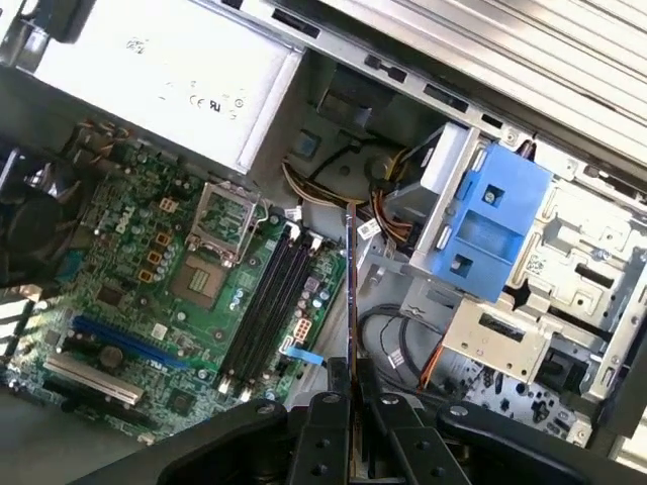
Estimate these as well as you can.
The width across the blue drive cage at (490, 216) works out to 0.045m.
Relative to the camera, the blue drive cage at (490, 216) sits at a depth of 0.222m.
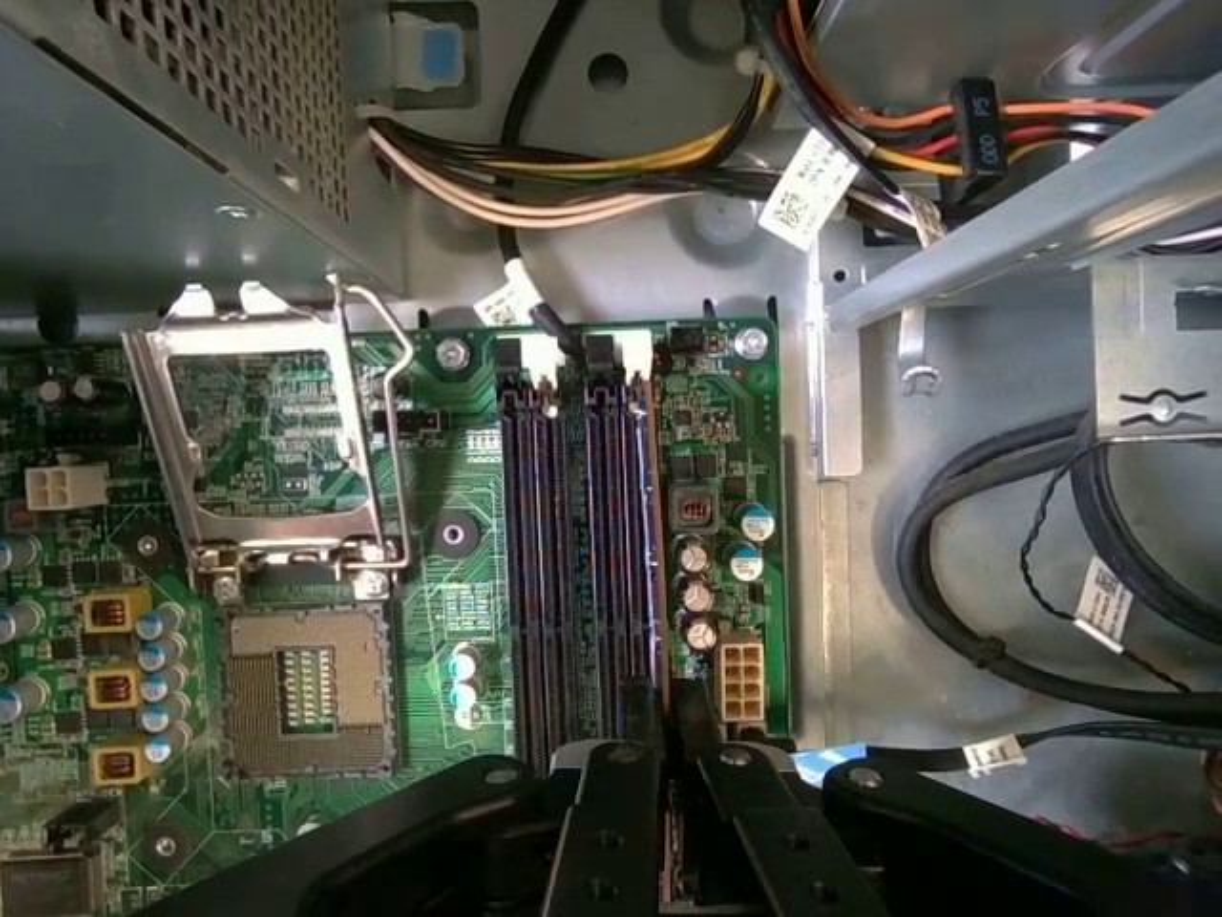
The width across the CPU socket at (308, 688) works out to 0.040m.
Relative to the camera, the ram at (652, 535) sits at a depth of 0.175m.
